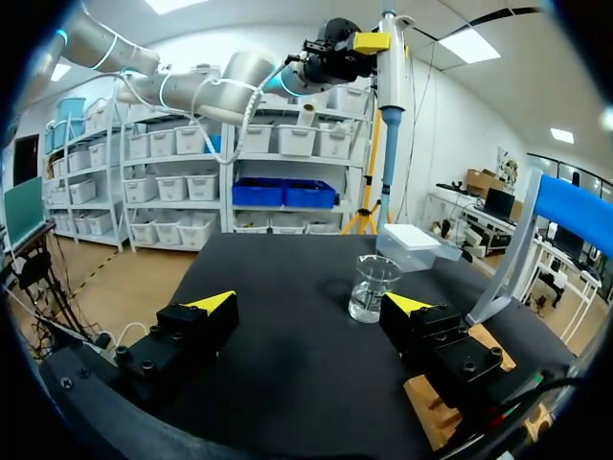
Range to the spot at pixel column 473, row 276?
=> 0.37 m
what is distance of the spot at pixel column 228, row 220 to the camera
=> 1.65 m
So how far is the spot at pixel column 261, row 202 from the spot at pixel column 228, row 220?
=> 0.35 m
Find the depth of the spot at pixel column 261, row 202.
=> 1.60 m
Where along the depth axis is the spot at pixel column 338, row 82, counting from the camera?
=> 0.27 m
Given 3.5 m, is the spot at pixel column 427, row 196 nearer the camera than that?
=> yes
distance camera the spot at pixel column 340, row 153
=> 1.62 m
